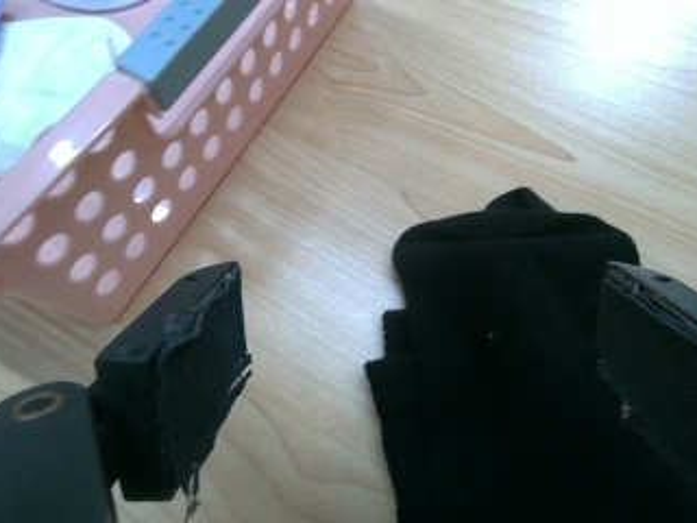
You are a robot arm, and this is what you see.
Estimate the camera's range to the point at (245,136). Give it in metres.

It's 0.197 m away.

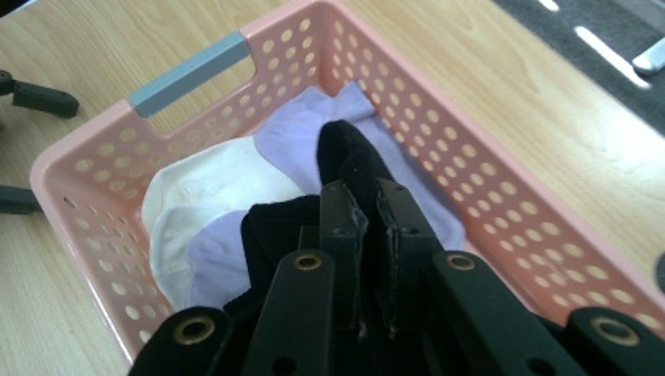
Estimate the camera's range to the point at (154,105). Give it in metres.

It's 0.204 m away.

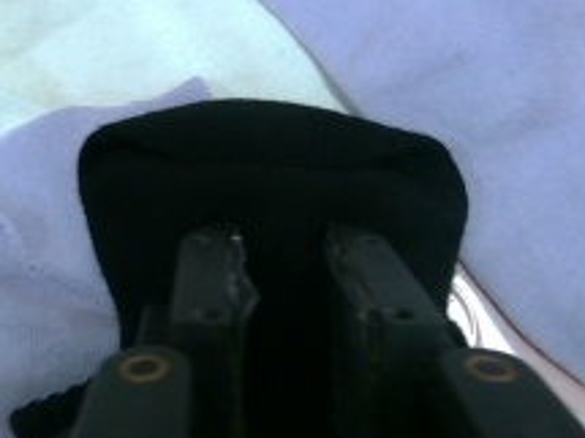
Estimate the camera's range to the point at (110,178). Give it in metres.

It's 0.096 m away.

